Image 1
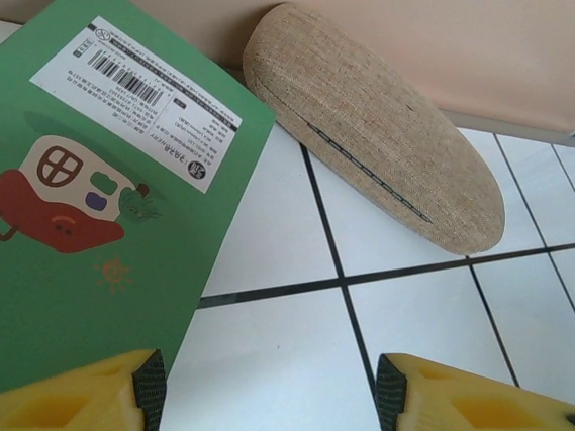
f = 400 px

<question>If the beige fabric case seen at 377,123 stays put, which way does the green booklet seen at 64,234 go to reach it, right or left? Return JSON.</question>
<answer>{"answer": "right"}</answer>
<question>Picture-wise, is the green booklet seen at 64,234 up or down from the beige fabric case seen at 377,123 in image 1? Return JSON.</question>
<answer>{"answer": "down"}</answer>
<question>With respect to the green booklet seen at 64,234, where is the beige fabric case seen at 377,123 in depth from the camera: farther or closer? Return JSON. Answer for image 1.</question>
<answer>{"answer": "farther"}</answer>
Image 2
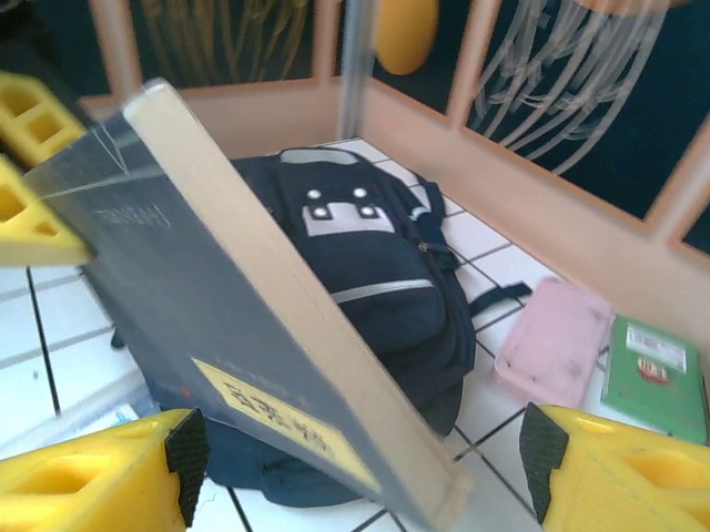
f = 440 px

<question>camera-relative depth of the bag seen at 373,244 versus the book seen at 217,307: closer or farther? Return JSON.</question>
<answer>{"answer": "farther"}</answer>
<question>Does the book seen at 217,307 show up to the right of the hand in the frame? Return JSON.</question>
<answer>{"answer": false}</answer>
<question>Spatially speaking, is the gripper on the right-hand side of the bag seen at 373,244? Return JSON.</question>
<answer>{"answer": false}</answer>
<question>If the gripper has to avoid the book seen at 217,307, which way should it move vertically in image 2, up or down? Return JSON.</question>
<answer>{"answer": "down"}</answer>
